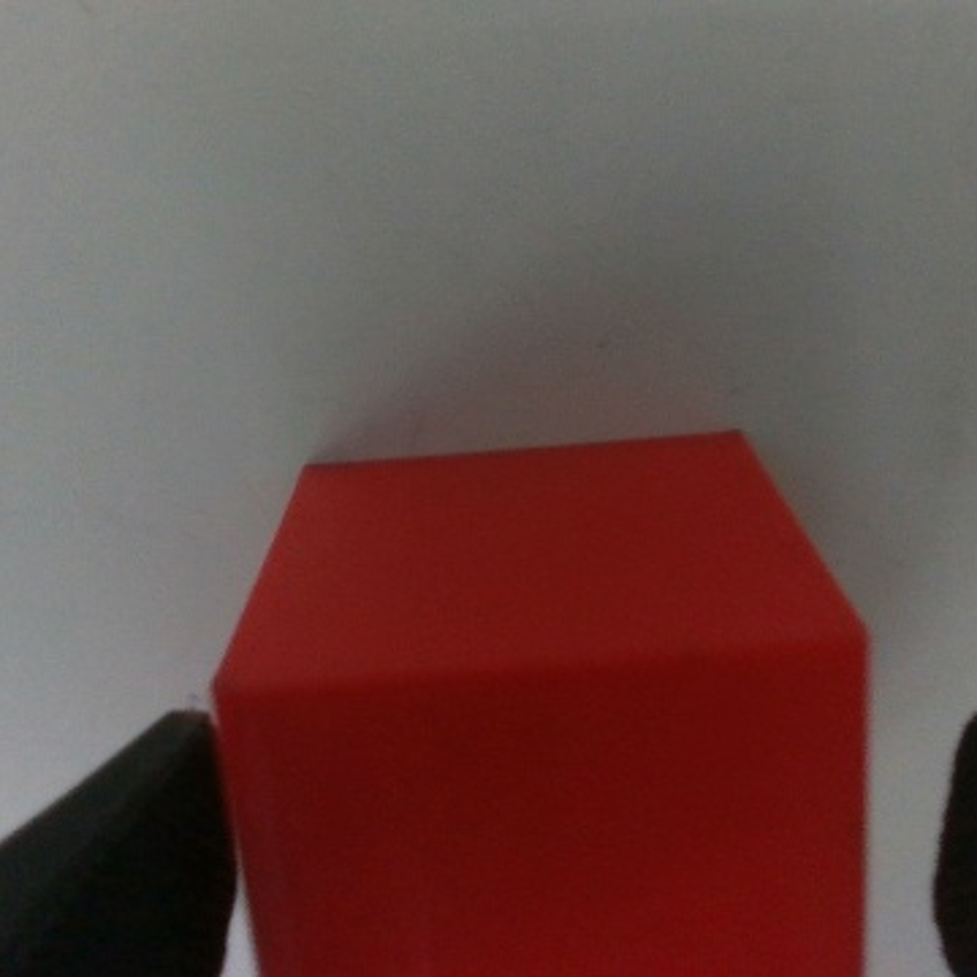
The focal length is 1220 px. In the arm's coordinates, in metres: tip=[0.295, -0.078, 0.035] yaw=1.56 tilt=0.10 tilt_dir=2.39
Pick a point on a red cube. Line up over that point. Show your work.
Red cube: pixel (541, 679)
Spot straight below the gripper: (578, 825)
Offset right in the picture ≈ -0.005 m
Offset up in the picture ≈ 0.026 m
Picture right, in the arm's axes = (cos(yaw), sin(yaw)) = (cos(1.56), sin(1.56)) = (0.011, 1.000)
Picture up, in the arm's axes = (-sin(yaw), cos(yaw)) = (-1.000, 0.011)
Move = offset right · picture right + offset up · picture up = -0.005 · (0.011, 1.000) + 0.026 · (-1.000, 0.011) = (-0.026, -0.005) m
New position = tip + move = (0.295, -0.078) + (-0.026, -0.005) = (0.269, -0.083) m
Length of the move = √((-0.026)² + (-0.005)²) = 0.026 m
Already lined up (within 0.02 m)? 0.026 ≥ 0.02, so no
